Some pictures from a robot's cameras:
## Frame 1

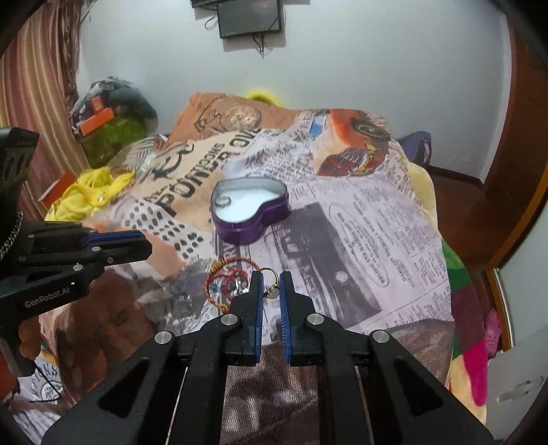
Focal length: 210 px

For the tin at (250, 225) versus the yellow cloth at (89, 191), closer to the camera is the tin.
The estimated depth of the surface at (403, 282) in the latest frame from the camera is 17.7 centimeters.
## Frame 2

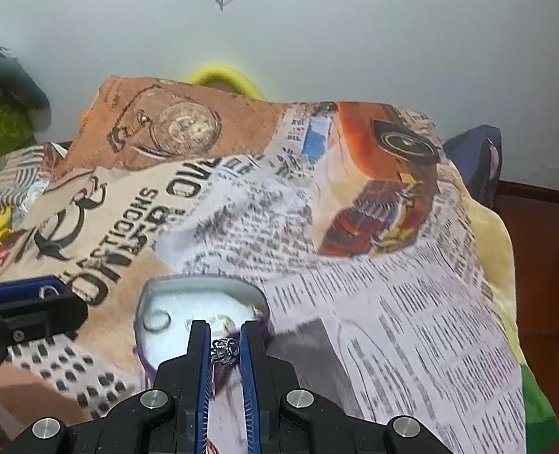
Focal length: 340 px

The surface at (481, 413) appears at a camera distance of 19.0 centimeters.
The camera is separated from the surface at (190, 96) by 67.8 centimeters.
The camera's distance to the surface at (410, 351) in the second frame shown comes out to 23.7 centimeters.
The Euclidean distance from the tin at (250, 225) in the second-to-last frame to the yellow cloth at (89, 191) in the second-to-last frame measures 59.9 centimeters.
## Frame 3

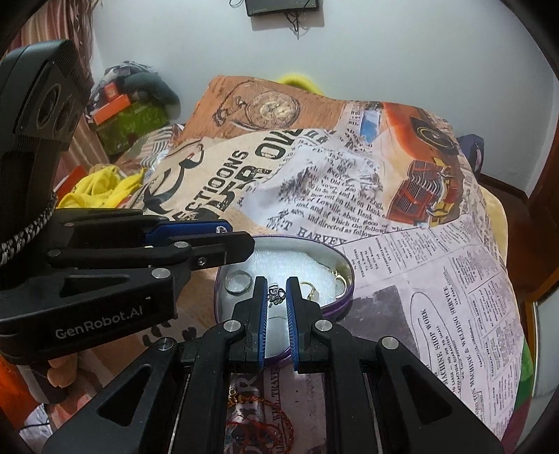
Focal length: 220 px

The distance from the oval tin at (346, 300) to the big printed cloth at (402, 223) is 12.9 centimeters.
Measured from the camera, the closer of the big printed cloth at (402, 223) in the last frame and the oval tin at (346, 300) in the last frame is the oval tin.
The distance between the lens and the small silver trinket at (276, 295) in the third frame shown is 15.0 centimeters.
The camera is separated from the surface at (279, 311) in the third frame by 14.0 centimeters.
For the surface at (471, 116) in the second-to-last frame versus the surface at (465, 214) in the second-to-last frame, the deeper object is the surface at (471, 116) in the second-to-last frame.
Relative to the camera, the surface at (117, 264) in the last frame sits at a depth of 6.9 centimeters.
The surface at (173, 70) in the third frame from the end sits 114.6 centimeters from the camera.
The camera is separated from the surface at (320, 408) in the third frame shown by 10.0 centimeters.
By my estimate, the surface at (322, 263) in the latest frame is 16.0 centimeters from the camera.
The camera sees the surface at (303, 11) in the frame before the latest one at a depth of 115.2 centimeters.
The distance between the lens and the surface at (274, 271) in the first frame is 20.4 centimeters.
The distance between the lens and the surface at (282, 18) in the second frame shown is 117.6 centimeters.
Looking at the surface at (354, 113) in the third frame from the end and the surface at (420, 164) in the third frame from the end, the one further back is the surface at (420, 164) in the third frame from the end.
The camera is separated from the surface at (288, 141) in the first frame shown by 39.7 centimeters.
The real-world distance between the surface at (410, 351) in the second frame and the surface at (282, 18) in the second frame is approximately 130.4 centimeters.
